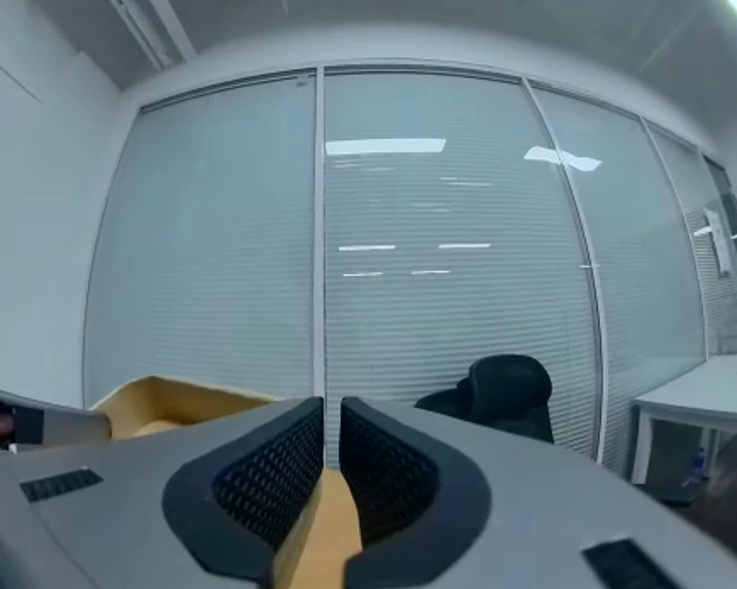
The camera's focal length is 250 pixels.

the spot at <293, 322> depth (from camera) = 31.2 inches
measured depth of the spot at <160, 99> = 34.1 inches
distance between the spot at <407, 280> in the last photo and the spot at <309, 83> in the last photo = 39.3 inches
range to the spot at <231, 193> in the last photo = 32.9 inches
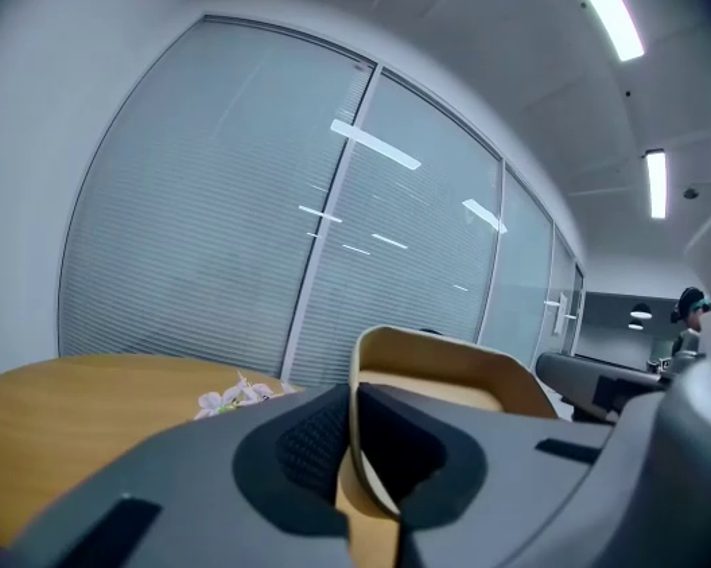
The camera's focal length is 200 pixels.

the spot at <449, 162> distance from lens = 38.6 inches
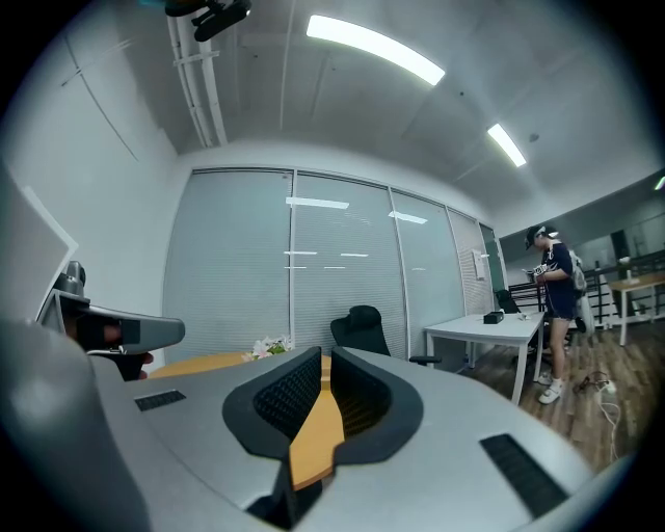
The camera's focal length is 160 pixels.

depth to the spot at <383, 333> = 51.9 inches
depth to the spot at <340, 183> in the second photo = 30.0 inches
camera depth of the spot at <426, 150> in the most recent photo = 80.6 inches
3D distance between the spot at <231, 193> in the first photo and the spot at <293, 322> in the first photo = 21.6 inches
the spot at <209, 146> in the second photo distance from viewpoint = 22.5 inches
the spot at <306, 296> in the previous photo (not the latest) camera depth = 29.1 inches
